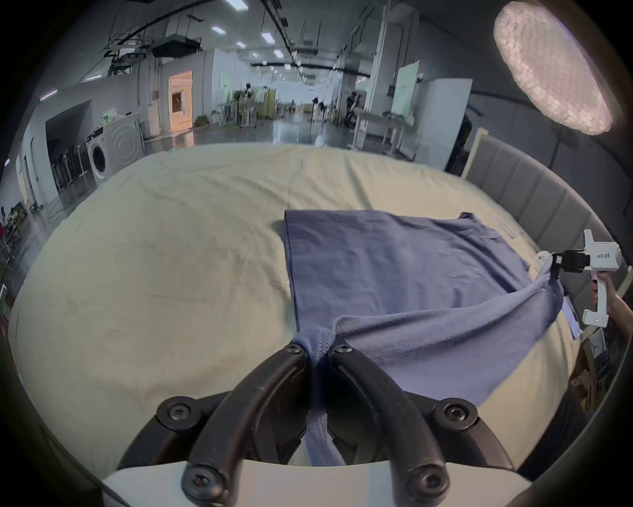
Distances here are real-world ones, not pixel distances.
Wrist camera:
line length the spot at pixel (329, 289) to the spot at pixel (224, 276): 12.8 cm
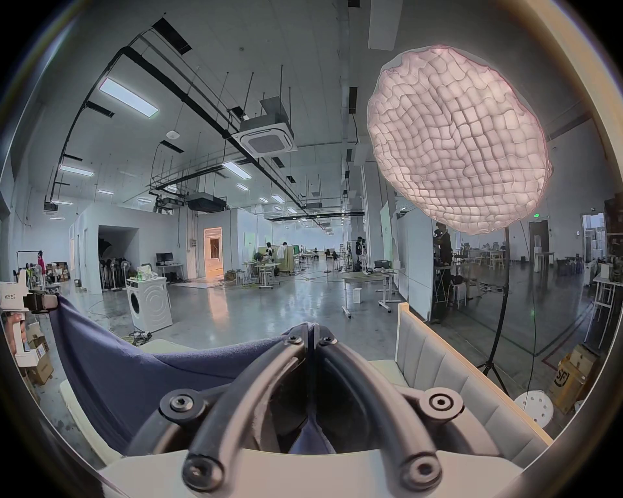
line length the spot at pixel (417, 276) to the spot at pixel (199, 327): 374.4 cm
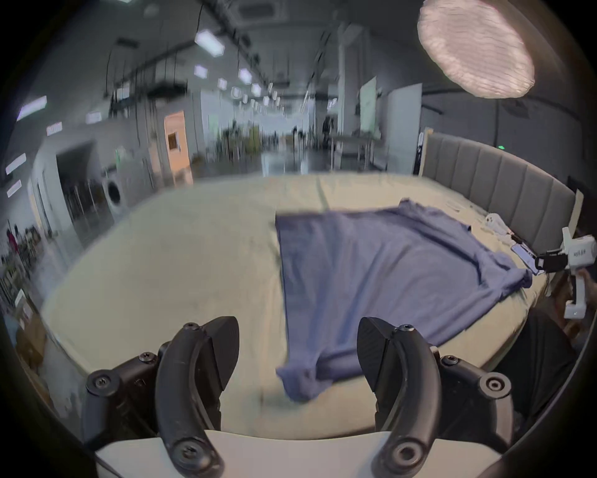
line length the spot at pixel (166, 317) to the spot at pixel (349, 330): 30.7 cm
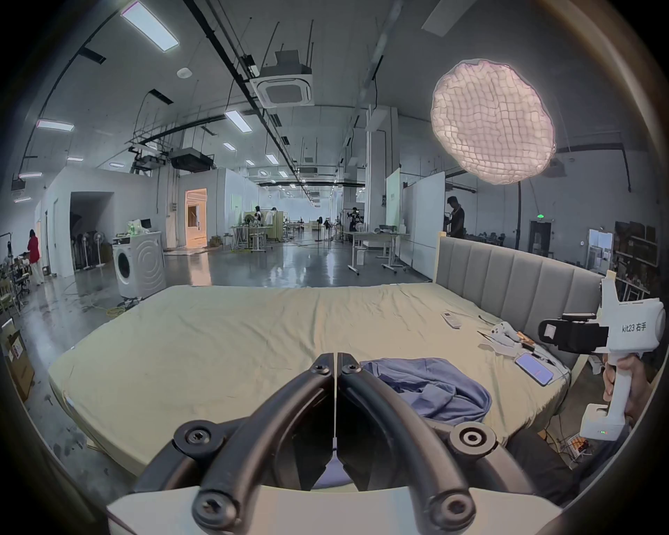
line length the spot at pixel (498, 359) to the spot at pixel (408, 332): 37.8 cm
